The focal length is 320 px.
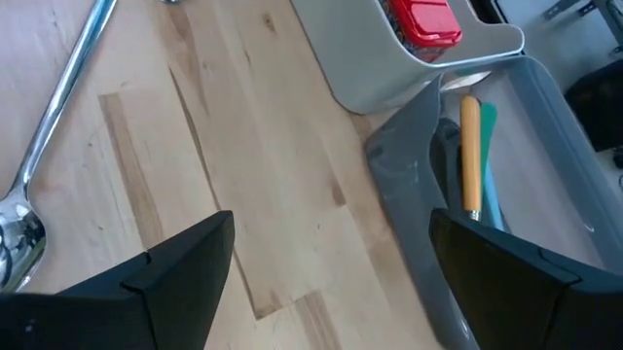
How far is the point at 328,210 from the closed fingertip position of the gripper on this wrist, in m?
0.113

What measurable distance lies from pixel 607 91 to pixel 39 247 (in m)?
2.736

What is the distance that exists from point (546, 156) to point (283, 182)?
1.029 feet

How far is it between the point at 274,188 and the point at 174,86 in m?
0.092

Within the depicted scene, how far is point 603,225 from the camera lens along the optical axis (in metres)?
0.330

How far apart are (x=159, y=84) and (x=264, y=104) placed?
6.8cm

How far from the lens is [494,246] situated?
0.076m

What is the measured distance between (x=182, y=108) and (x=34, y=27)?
9.0cm

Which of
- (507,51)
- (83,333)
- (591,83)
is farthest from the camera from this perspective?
(591,83)

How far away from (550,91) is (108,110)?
429mm

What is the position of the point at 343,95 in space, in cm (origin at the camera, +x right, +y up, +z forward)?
(2.5, 5.8, 24.0)

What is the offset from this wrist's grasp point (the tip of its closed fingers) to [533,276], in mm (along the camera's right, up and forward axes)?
(35, -3, -45)

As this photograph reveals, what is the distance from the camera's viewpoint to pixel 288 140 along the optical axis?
0.225 metres

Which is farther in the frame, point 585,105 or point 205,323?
point 585,105

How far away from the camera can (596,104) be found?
201.7 centimetres

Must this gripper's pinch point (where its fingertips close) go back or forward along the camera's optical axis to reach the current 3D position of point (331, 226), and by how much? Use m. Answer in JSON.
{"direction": "forward", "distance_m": 0.110}

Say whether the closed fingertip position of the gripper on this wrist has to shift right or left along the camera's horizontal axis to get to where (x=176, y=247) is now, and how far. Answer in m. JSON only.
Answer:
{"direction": "left", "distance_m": 0.043}

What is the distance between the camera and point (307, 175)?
223 millimetres

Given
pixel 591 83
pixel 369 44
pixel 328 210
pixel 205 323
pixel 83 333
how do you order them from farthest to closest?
1. pixel 591 83
2. pixel 328 210
3. pixel 369 44
4. pixel 205 323
5. pixel 83 333

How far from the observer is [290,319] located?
0.190m

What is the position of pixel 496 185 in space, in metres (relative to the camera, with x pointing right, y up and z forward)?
(0.176, -0.012, 0.298)

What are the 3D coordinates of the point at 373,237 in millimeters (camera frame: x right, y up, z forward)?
(46, -47, 230)

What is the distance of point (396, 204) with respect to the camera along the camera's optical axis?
0.226 metres

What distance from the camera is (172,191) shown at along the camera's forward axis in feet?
0.605

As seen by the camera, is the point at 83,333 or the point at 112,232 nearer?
the point at 83,333

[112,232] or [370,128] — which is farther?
[370,128]

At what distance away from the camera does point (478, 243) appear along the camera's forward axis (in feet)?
0.268
